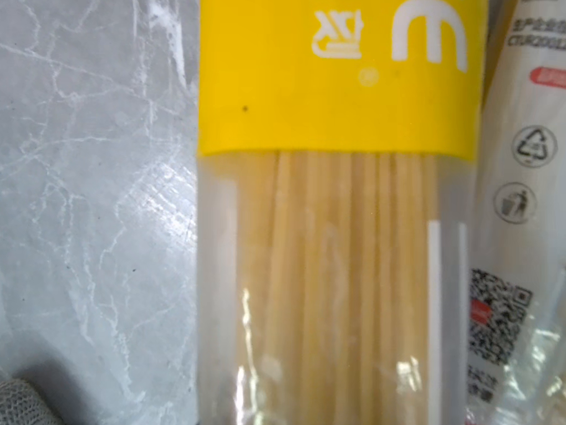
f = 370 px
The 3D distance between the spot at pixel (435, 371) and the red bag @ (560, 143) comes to 0.07 meters.
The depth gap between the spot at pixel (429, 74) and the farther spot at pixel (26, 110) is 0.10 meters.
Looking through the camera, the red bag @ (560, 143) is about 0.09 meters away.
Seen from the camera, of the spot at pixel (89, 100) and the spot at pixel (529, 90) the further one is the spot at pixel (89, 100).
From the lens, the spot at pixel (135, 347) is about 0.17 meters away.
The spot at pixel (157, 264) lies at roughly 0.16 meters from the camera.
